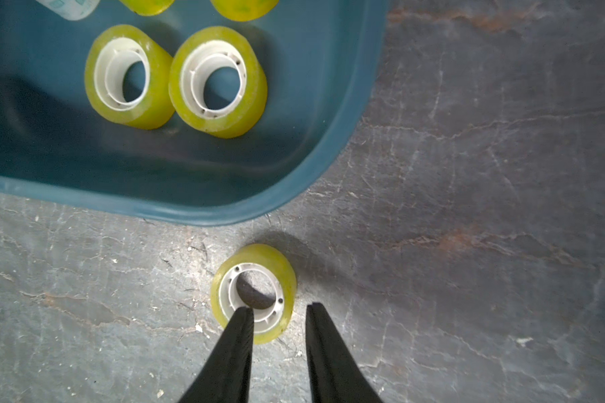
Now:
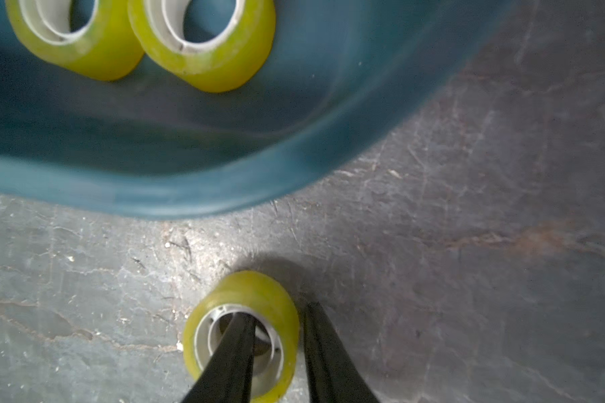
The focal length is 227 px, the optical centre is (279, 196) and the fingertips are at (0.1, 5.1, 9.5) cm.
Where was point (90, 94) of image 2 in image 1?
[134, 138]
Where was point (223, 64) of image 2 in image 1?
[232, 125]
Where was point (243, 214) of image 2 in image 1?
[246, 225]
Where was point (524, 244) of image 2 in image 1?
[445, 244]
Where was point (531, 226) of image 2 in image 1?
[449, 231]
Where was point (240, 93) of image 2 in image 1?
[242, 138]
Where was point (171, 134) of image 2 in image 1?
[193, 169]
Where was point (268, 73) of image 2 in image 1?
[262, 124]
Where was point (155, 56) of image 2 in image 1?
[185, 119]
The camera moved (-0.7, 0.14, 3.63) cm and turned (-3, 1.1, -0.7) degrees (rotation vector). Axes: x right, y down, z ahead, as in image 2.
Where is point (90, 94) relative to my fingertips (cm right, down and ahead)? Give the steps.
Match in image 1: (134, 138)
Lens distortion: small
Without the rotation = (134, 138) rotated by (3, -1.1, 0.7) degrees = (126, 122)
Parallax in x = 126 − 90 = 36 px
Pixels from centre = 126 − 279 = -153 px
Depth = (focal length × move right − pixels from centre × move ahead) / parallax = (227 × (-0.7) − (-153) × 3.63) / 36 = (-158.9 − (-555.39)) / 36 = 396.49 / 36 = 11.0 cm
Right of the camera ≈ -9.2 cm
Down from the camera ≈ -4.6 cm
Offset = (right, down, depth) − fingertips = (-9.2, -4.6, 11.0) − (0.1, 5.1, 9.5) = (-9.3, -9.7, 1.5) cm
If I closed now, would that point be between the fingertips? no
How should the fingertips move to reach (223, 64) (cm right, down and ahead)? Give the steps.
Match in image 1: (232, 125)
Lens distortion: small
Without the rotation = (232, 125) rotated by (3, -1.1, 0.7) degrees = (228, 111)
Parallax in y = 111 − 64 = 47 px
Pixels from centre = 111 − 196 = -85 px
Depth = (focal length × move down − pixels from centre × move ahead) / parallax = (227 × 0.14 − (-85) × 3.63) / 47 = (31.78 − (-308.55)) / 47 = 340.33 / 47 = 7.2 cm
Right of the camera ≈ -1.8 cm
Down from the camera ≈ -3.9 cm
Offset = (right, down, depth) − fingertips = (-1.8, -3.9, 7.2) − (0.1, 5.1, 9.5) = (-1.9, -9.0, -2.3) cm
If I closed now, would that point be between the fingertips? no
